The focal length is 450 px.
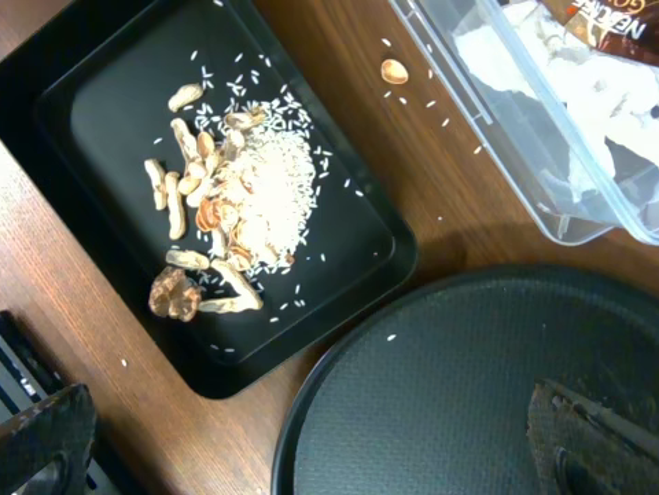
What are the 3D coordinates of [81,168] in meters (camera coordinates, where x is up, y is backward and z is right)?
(0.059, -0.328, -0.186)

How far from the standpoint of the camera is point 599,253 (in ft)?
1.099

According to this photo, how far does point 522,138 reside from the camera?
0.317m

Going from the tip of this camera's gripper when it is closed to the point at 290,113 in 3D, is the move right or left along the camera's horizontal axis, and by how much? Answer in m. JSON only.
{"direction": "left", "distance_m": 0.025}

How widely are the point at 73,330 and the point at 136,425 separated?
0.091 metres

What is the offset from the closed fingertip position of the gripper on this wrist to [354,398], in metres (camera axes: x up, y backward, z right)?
(-0.082, -0.250, 0.023)

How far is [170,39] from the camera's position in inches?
12.48

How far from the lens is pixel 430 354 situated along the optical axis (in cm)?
34.1

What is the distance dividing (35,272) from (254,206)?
181mm

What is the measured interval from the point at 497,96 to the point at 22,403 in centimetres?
41.6

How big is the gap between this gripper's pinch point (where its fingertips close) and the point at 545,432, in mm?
48

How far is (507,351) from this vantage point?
34.1 centimetres

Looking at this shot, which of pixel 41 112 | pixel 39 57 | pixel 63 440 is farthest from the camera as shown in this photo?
pixel 41 112

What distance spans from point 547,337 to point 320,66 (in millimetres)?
262

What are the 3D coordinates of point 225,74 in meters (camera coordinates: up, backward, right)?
(0.125, -0.320, -0.075)

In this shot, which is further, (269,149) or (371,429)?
(371,429)

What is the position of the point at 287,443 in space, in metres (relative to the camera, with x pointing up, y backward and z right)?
(-0.151, -0.342, -0.033)

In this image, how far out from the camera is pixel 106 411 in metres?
0.350

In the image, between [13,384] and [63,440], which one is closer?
[63,440]

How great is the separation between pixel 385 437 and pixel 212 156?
0.827ft

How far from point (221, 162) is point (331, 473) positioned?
256 millimetres

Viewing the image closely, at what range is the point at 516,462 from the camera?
13.83 inches

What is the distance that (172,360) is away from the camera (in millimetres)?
310

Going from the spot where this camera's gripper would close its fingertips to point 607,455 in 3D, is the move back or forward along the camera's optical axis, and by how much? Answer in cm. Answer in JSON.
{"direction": "back", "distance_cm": 2.3}

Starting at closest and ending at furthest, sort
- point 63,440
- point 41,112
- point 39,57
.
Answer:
point 63,440 → point 39,57 → point 41,112

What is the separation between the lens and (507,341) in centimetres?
34.0
